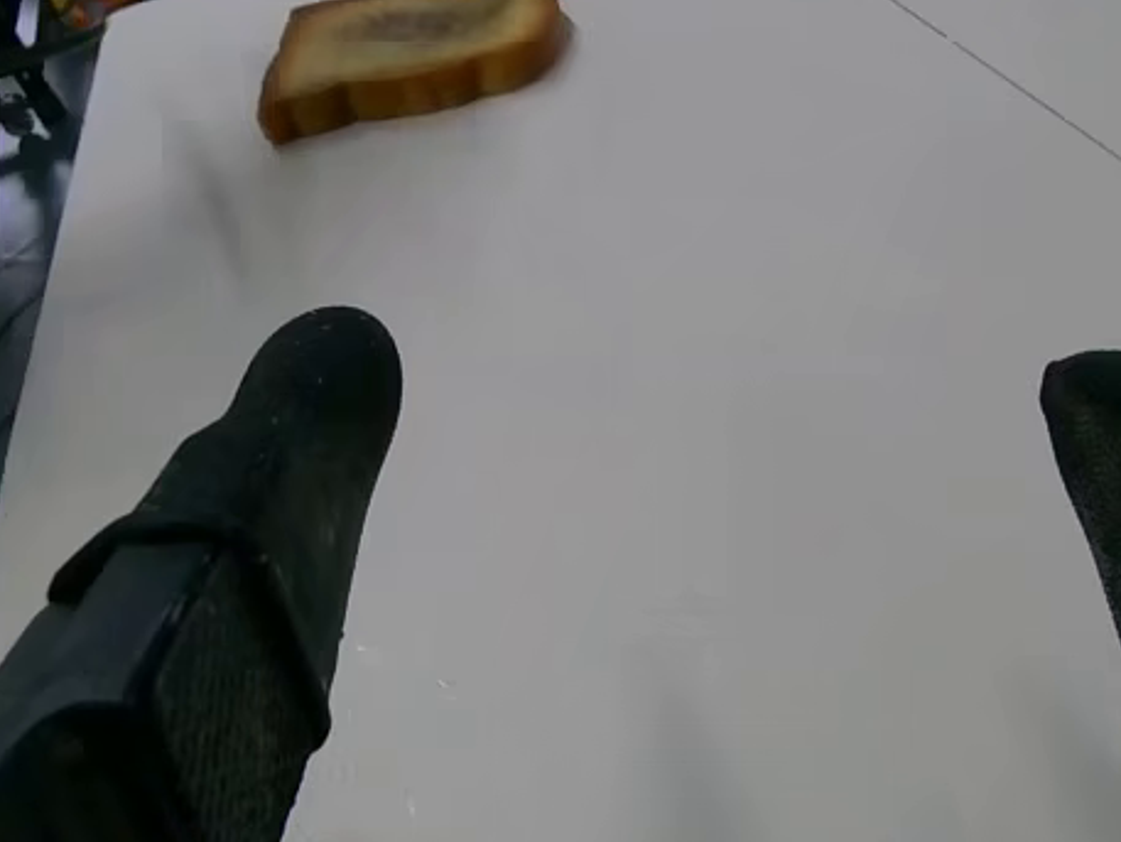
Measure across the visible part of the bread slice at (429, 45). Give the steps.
Actual size ≈ 13.8 cm
Opposite edges: (266, 80), (561, 18)
Size in pixels = √((561 - 266)² + (80 - 18)²) = 301 px
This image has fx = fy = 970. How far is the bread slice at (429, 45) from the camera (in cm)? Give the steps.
Depth = focal length · actual size / size in pixels = 970 · 13.8 / 301 = 44.5 cm
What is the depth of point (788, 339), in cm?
29.4
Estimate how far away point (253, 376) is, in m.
0.088
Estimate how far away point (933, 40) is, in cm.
41.6
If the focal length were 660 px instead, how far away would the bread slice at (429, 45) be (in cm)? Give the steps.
Depth = focal length · actual size / size in pixels = 660 · 13.8 / 301 = 30.3 cm
